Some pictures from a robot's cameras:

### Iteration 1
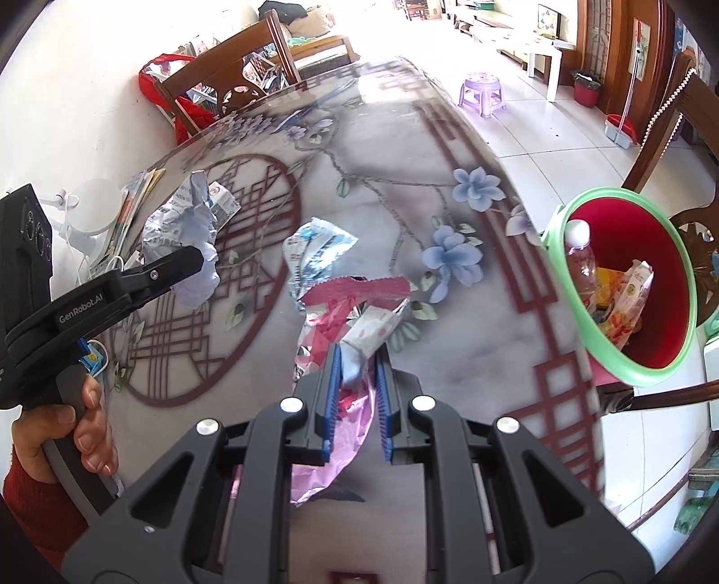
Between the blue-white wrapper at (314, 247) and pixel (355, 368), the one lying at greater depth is the blue-white wrapper at (314, 247).

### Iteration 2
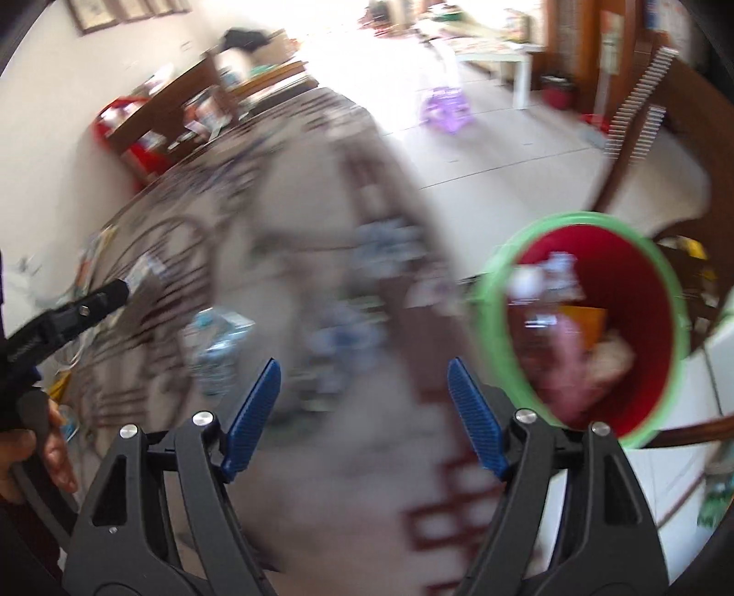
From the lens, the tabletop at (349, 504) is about 15.6 cm away.
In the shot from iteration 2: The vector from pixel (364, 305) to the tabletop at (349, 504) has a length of 15.8 cm.
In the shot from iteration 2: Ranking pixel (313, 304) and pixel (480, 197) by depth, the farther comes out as pixel (480, 197).
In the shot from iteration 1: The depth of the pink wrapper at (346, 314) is 12.2 cm.
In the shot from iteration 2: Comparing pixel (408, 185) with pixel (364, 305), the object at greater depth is pixel (408, 185).
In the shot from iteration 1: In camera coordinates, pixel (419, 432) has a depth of 6.9 cm.
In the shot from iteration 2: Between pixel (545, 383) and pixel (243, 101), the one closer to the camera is pixel (545, 383).
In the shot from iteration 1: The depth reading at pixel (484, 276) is 21.7 cm.
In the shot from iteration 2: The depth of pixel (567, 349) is 22.0 cm.
